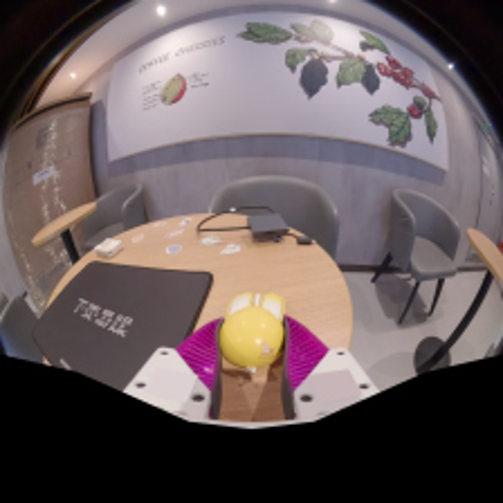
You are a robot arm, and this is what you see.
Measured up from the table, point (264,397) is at 0cm.
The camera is 18cm above the table.
